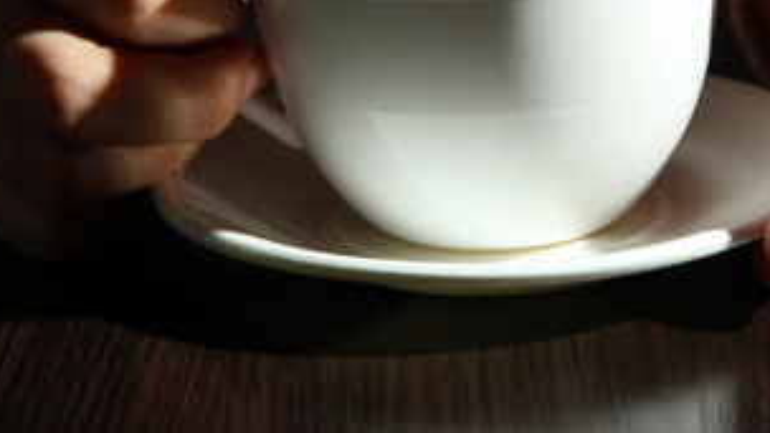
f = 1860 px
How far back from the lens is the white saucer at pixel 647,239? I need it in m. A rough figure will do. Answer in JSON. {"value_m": 0.41}
